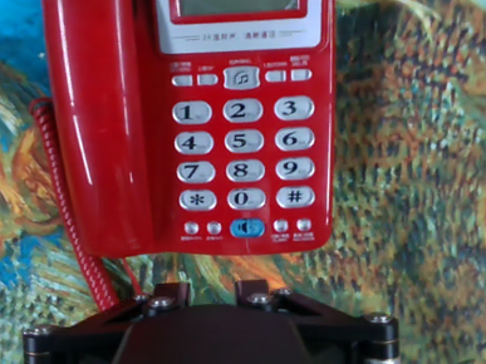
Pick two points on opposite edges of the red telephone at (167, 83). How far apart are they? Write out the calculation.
Actual size ≈ 16.1 cm
Edge pixels: (52, 86), (333, 81)
Apparent size = √((333 - 52)² + (86 - 81)²) = 281 px
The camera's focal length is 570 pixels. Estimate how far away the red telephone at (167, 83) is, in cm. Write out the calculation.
Depth = focal length · actual size / apparent size = 570 · 16.1 / 281 = 32.7 cm
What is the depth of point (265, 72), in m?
0.327
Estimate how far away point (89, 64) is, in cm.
31.2
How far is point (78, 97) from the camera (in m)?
0.315
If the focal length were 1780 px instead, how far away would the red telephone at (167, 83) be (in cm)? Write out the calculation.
Depth = focal length · actual size / apparent size = 1780 · 16.1 / 281 = 102.0 cm
